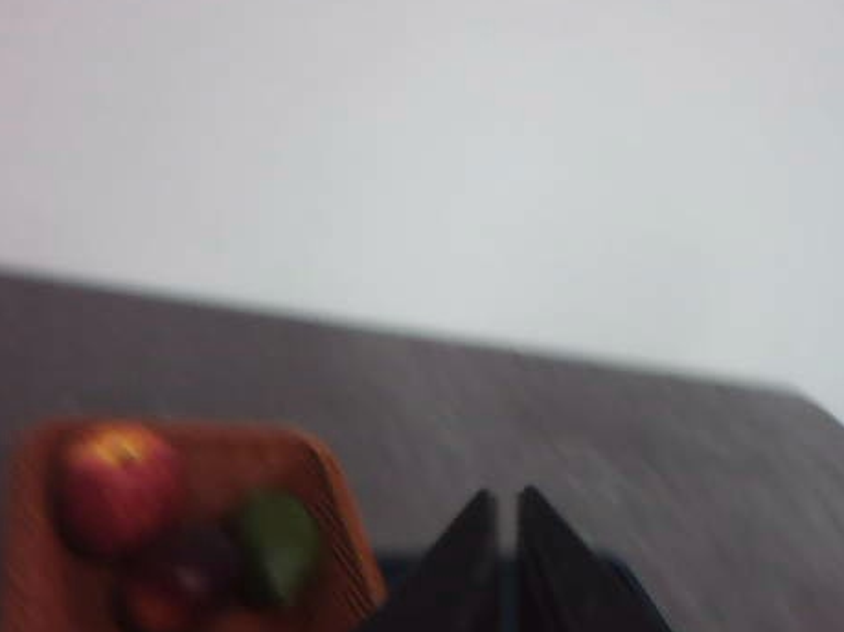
(1) If this photo were printed on thin paper and viewed from the printed side, on which side would the green fruit at (x=276, y=531) be: right or left?
Solution: left
(2) Scanning the image like a line of English text, which would you come to first, the red apple at (x=120, y=487) or the green fruit at (x=276, y=531)?
Solution: the red apple
(3) Rotating the image by a full turn, which half holds the red apple at (x=120, y=487), left or right?
Solution: left
